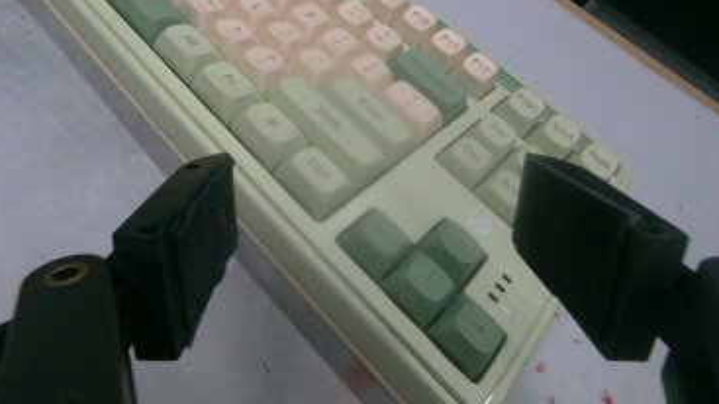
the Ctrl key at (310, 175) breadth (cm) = 2
